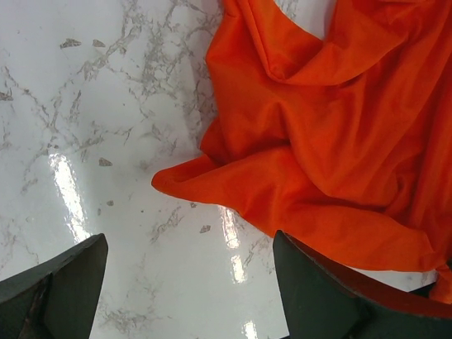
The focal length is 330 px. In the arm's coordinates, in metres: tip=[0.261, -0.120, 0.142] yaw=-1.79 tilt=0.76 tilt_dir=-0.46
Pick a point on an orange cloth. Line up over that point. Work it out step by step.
Orange cloth: at (325, 146)
Where the gripper would land: (157, 199)
Gap right in the picture: about 0.140 m
Gap up in the picture: about 0.043 m
Picture right, in the arm's axes = (cos(yaw), sin(yaw)) = (cos(-1.79), sin(-1.79)) = (-0.217, -0.976)
Picture up, in the arm's axes = (-sin(yaw), cos(yaw)) = (0.976, -0.217)
Move = gap right * picture right + gap up * picture up = 0.140 * (-0.217, -0.976) + 0.043 * (0.976, -0.217) = (0.012, -0.146) m
Target = tip + move = (0.261, -0.120) + (0.012, -0.146) = (0.273, -0.266) m
Distance to move = sqrt(0.012^2 + (-0.146)^2) = 0.146 m
Lined up to begin with (within 0.02 m)? 0.146 >= 0.02, so no
